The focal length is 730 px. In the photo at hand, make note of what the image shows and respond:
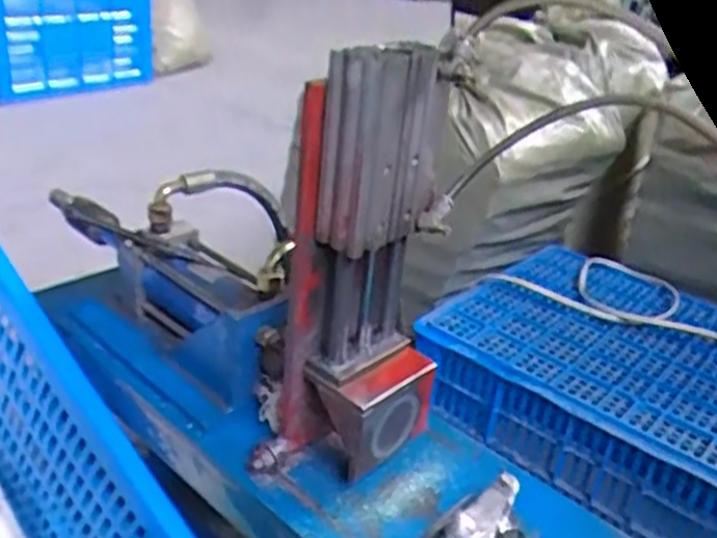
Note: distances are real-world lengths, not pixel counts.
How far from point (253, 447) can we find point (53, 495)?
38.5cm

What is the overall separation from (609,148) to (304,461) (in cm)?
71.4

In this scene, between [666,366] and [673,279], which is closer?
[666,366]

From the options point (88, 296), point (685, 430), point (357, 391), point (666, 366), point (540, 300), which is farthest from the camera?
point (540, 300)

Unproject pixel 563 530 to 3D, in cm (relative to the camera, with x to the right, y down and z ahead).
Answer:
(16.7, 21.3, 59.4)

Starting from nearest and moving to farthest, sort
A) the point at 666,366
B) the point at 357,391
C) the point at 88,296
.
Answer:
the point at 357,391
the point at 88,296
the point at 666,366

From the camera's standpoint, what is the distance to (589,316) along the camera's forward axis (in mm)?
1129

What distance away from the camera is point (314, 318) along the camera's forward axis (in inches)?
22.29

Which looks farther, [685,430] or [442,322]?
[442,322]

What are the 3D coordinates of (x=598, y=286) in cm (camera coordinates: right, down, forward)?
(39.5, 2.8, 120.3)

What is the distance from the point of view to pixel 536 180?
101.3cm

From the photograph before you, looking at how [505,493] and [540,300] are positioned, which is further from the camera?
[540,300]

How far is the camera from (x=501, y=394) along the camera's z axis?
99.7cm

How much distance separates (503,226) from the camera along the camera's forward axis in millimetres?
1042

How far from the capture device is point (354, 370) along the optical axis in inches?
22.76

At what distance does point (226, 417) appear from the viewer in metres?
0.657

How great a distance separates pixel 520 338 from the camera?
1.068 m

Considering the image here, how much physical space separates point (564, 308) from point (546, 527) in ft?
1.931

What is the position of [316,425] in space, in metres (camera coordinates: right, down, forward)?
(-0.036, 0.132, 0.617)

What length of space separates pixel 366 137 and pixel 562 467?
0.684m

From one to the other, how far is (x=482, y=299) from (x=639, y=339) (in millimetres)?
237

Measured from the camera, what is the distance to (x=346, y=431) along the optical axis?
0.563 meters

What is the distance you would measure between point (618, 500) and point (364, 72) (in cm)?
72.5
